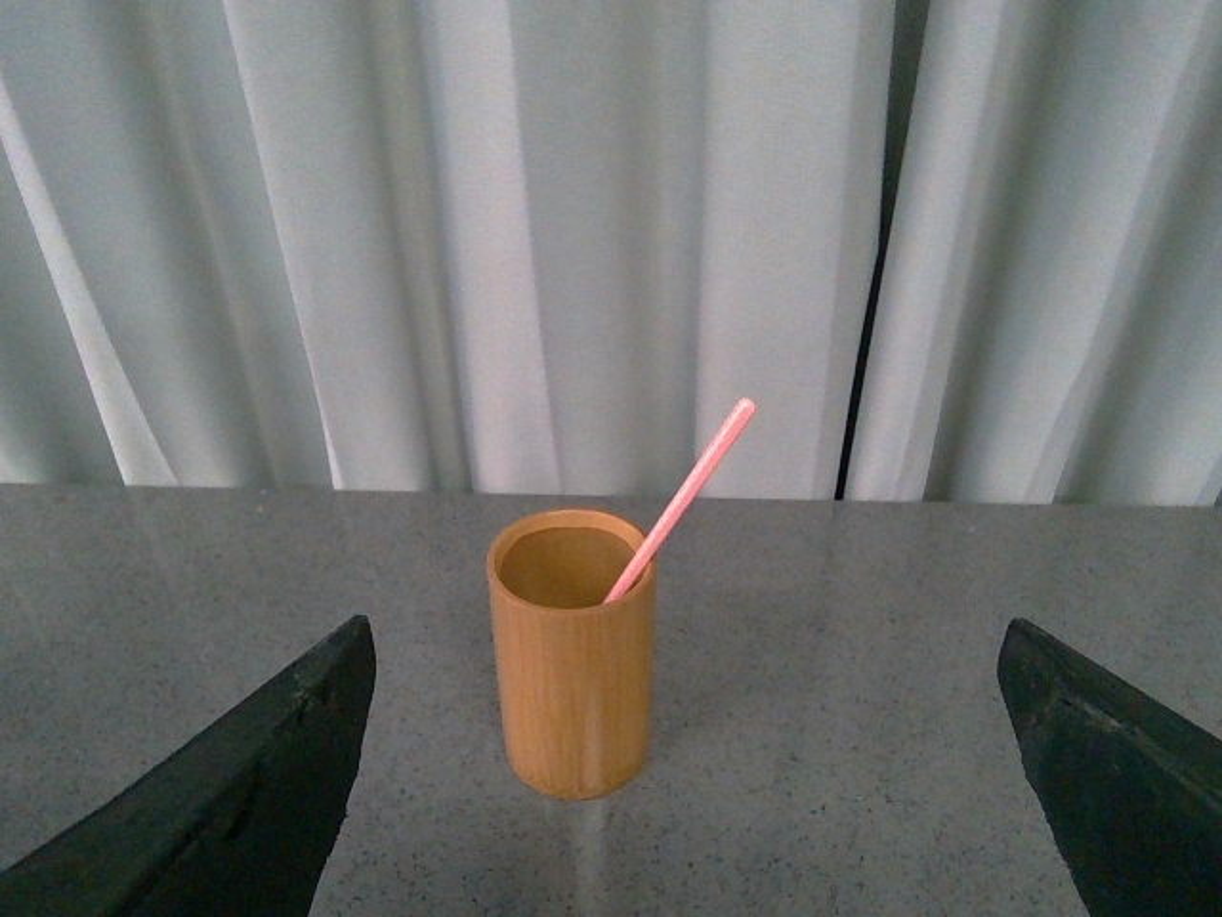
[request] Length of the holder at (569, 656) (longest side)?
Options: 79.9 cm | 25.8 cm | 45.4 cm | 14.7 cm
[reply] 14.7 cm
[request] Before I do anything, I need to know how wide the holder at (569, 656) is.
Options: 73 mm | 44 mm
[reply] 73 mm
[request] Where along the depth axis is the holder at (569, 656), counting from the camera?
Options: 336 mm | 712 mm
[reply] 336 mm
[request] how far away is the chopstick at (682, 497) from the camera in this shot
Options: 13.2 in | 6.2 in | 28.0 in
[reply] 13.2 in
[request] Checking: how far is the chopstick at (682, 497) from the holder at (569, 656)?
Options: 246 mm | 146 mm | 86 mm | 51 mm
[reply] 86 mm
